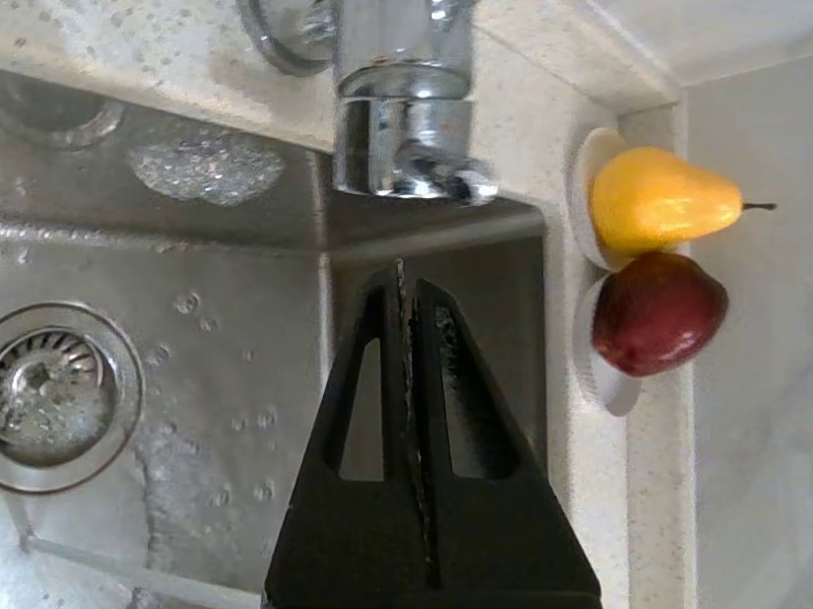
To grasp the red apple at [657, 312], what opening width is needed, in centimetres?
7.9 centimetres
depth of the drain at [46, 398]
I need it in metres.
0.414 metres
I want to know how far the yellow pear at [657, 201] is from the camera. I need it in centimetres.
45.1 centimetres
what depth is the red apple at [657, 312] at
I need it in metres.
0.434 metres
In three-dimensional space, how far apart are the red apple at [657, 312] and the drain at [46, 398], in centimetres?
40.9 centimetres
